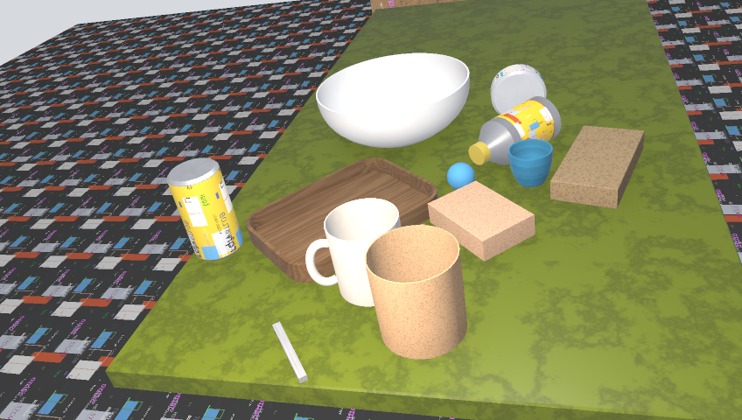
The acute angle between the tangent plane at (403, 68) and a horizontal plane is 77 degrees.
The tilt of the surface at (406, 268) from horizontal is 89 degrees.
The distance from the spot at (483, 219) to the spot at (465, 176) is 11.1 centimetres.
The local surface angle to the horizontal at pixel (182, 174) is 0 degrees.
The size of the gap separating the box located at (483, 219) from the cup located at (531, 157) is 5.4 centimetres.
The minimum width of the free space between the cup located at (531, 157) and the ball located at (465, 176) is 4.8 centimetres.
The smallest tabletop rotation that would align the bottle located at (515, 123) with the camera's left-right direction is 38 degrees.
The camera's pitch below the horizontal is 32 degrees.
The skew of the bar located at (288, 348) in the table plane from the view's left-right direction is 66 degrees.
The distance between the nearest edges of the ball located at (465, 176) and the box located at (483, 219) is 2.0 centimetres.
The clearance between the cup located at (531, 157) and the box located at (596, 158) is 1.1 centimetres.
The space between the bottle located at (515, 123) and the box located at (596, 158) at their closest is 3.0 centimetres.
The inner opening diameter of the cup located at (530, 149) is 5.4 centimetres.
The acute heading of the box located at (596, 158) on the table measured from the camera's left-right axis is 60 degrees.
